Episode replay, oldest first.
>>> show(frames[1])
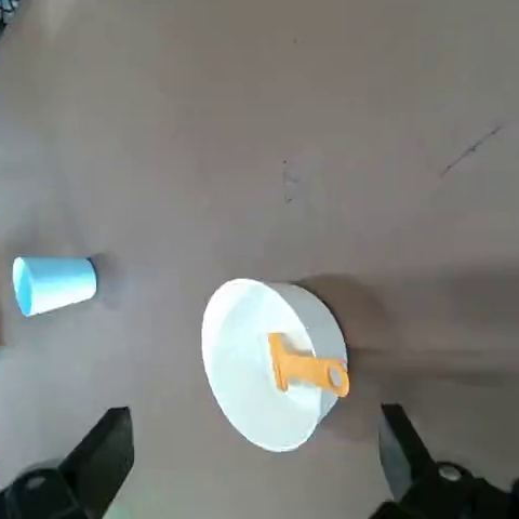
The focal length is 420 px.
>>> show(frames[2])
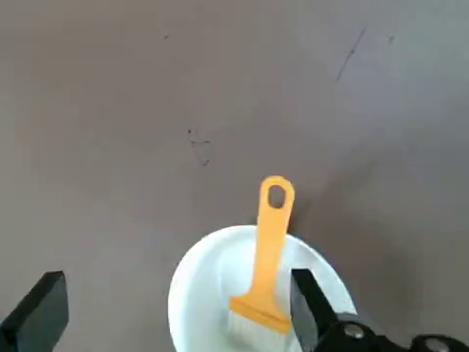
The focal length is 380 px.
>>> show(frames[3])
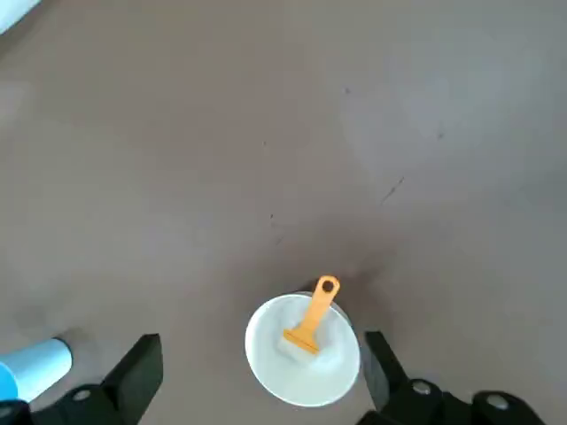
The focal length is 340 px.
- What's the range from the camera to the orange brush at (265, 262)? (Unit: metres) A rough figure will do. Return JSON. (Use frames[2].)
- {"estimate_m": 0.24}
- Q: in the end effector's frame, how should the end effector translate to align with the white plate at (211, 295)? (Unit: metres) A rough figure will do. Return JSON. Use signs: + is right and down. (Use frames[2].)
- {"right_m": 0.01, "down_m": 0.07}
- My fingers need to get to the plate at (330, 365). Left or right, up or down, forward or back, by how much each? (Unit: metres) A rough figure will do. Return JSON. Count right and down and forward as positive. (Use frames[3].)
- {"right_m": 0.06, "down_m": 0.13, "forward_m": 0.20}
